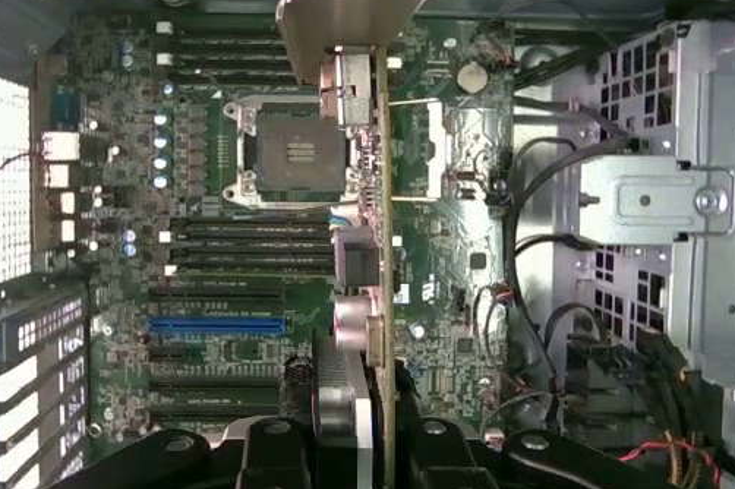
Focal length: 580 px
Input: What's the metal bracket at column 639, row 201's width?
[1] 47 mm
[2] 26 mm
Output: [1]
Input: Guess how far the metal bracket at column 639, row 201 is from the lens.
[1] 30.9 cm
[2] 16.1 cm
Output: [1]
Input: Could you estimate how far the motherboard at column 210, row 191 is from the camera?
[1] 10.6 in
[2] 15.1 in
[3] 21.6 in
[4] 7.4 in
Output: [2]
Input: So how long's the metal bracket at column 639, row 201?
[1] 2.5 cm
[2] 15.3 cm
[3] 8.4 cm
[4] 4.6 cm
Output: [3]
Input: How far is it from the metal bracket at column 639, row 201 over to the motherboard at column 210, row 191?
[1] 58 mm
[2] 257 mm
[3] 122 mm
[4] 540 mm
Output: [2]
